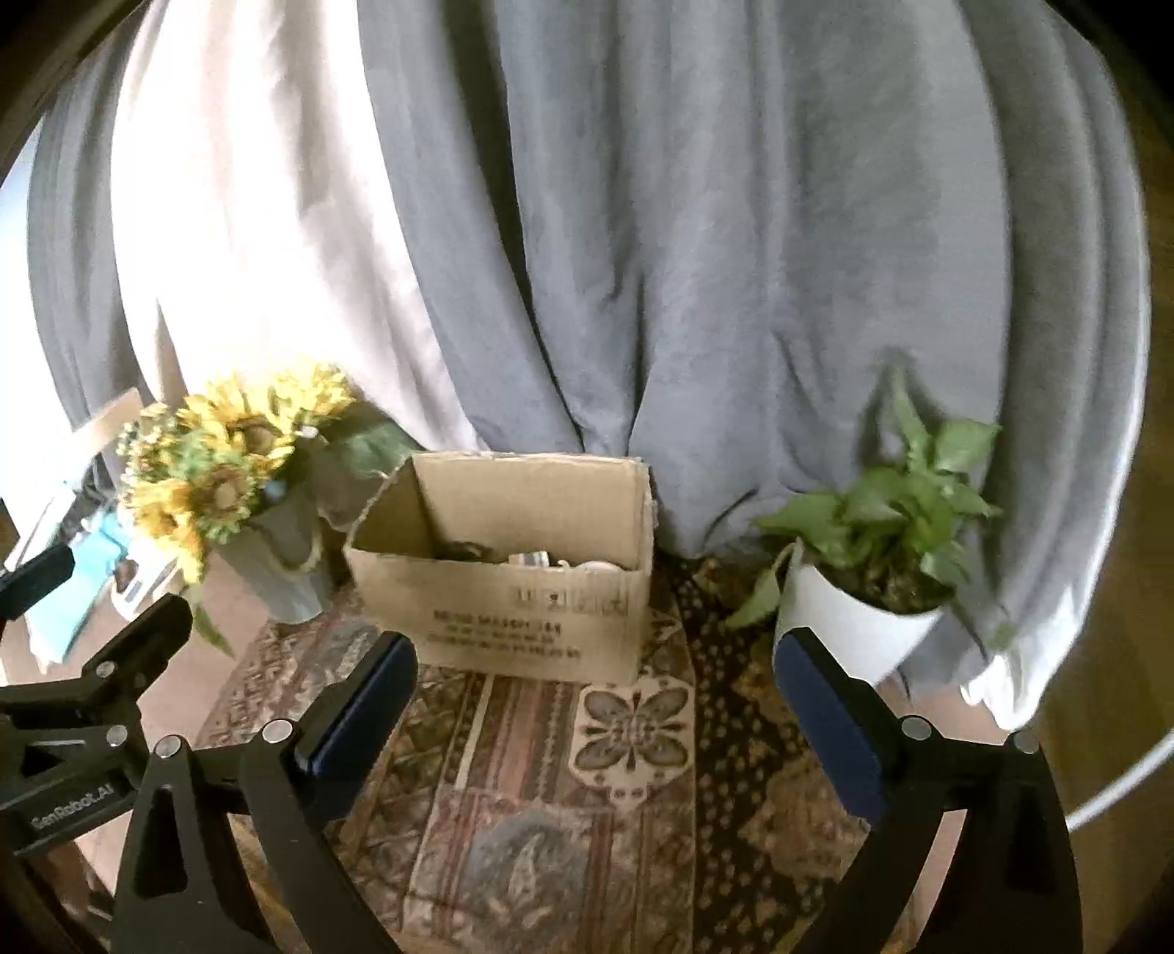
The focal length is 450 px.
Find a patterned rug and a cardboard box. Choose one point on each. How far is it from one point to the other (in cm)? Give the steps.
Patterned rug: at (670, 813), depth ~ 28.1 cm
Cardboard box: at (486, 617), depth ~ 32.9 cm
Difference in the image plane ~ 20.3 cm
Depth difference = 32.9 - 28.1 = 4.8 cm
Total distance = sqrt(difference in the image plane**2 + depth difference**2) = sqrt(20.3**2 + 4.8**2) = 20.9 cm
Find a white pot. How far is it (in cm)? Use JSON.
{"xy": [870, 641], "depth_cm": 26.7}
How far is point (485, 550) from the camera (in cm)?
48.4
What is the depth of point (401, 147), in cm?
25.9
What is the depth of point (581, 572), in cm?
29.1
